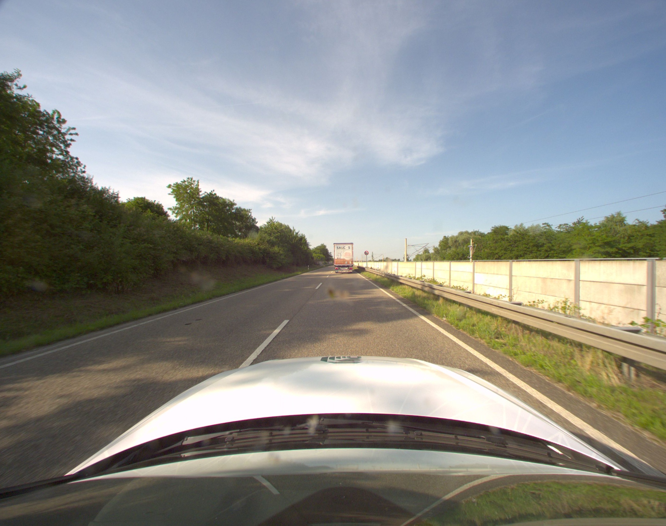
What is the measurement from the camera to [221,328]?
5766 millimetres

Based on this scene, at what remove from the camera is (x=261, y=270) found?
1141 inches

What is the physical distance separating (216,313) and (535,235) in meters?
82.6

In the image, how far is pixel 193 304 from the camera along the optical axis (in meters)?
9.29

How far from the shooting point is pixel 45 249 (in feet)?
26.9

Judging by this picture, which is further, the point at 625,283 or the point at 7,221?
the point at 625,283

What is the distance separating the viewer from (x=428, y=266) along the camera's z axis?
35031mm

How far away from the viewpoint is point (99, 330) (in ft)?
18.8

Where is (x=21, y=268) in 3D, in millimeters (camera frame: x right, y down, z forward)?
(-9237, 213, 7292)

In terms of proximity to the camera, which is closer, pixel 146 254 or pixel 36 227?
pixel 36 227

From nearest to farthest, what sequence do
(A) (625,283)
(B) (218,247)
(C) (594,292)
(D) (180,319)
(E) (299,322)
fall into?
(E) (299,322), (D) (180,319), (A) (625,283), (C) (594,292), (B) (218,247)

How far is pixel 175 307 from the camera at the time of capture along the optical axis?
28.0 ft

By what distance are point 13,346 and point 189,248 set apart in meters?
15.5

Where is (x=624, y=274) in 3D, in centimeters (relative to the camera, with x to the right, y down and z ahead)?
(1243, 57, 1080)

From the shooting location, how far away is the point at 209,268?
69.4 feet

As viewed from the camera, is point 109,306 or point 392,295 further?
point 392,295

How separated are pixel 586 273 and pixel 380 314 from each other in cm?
1229

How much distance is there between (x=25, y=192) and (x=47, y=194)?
582 mm

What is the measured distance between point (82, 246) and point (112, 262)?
1.62 m

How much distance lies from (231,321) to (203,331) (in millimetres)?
1096

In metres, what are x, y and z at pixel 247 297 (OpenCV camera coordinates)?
(-4.13, 1.61, 11.34)

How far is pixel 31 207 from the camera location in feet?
28.3

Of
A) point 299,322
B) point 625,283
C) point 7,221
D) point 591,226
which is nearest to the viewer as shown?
point 299,322
